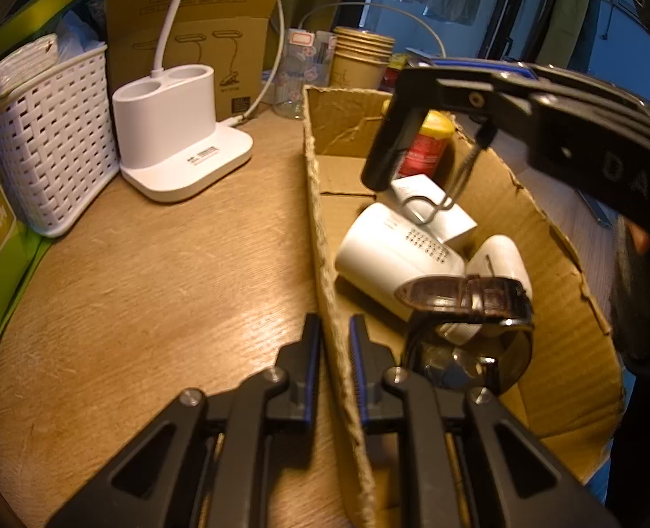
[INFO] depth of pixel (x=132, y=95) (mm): 138
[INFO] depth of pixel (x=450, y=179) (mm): 198
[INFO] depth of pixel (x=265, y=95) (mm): 277
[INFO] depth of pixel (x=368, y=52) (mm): 226
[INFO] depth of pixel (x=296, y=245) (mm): 164
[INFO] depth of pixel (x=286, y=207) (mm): 183
